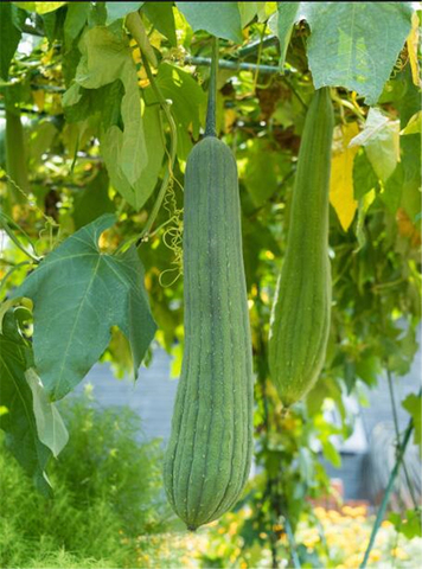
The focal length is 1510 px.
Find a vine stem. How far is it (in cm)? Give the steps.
Pixel: (212, 93)
Endpoints: (210, 135), (216, 38)
Size in pixels = √((216 − 210)² + (135 − 38)²) = 97 px
Actual size ≈ 9.6 cm
Depth = focal length × actual size ÷ size in pixels = 1510 × 9.6 ÷ 97 = 149.4 cm
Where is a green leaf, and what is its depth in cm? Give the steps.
Pixel: (85, 307)
Endpoints: (55, 397), (114, 217)
Size in pixels = √((114 − 55)² + (397 − 217)²) = 189 px
Actual size ≈ 18.1 cm
Depth = focal length × actual size ÷ size in pixels = 1510 × 18.1 ÷ 189 = 144.6 cm
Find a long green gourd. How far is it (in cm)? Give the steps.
Pixel: (210, 339)
Endpoints: (206, 520), (217, 48)
Size in pixels = √((217 − 206)² + (520 − 48)²) = 472 px
Actual size ≈ 43.9 cm
Depth = focal length × actual size ÷ size in pixels = 1510 × 43.9 ÷ 472 = 140.4 cm
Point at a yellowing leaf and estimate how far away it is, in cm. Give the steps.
Pixel: (343, 174)
Endpoints: (343, 228), (344, 125)
Size in pixels = √((344 − 343)² + (228 − 125)²) = 103 px
Actual size ≈ 12.9 cm
Depth = focal length × actual size ÷ size in pixels = 1510 × 12.9 ÷ 103 = 189.1 cm
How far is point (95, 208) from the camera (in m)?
2.326
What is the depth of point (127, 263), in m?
1.525
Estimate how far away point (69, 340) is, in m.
1.398
